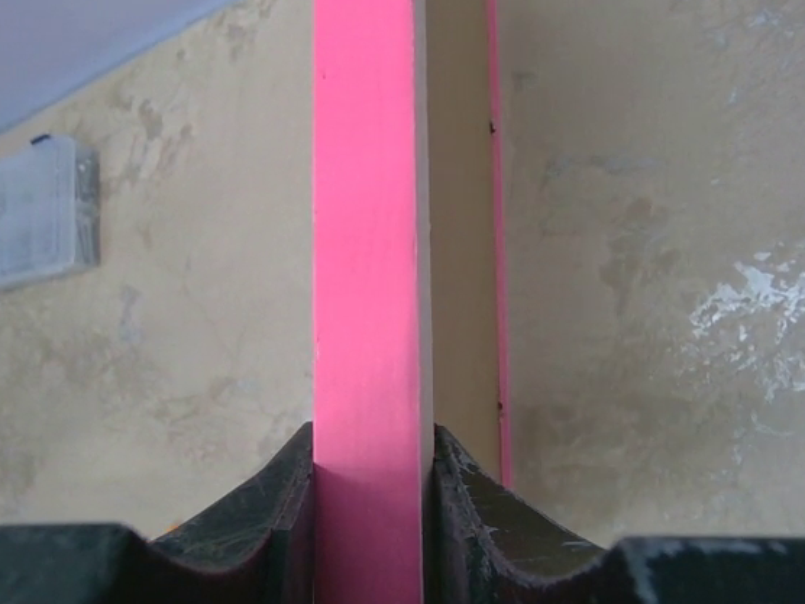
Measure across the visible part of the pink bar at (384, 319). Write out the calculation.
Real size ≈ 2.0 cm
Endpoints: (315, 320), (428, 319)
Apparent size = √((428 - 315)² + (320 - 319)²) = 113 px
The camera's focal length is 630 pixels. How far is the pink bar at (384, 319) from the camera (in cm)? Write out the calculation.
Depth = focal length · real size / apparent size = 630 · 2.0 / 113 = 11.2 cm
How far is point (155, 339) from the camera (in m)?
0.60
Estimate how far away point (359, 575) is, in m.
0.10
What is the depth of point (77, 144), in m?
0.63
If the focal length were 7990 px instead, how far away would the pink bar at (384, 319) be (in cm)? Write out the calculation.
Depth = focal length · real size / apparent size = 7990 · 2.0 / 113 = 141.4 cm
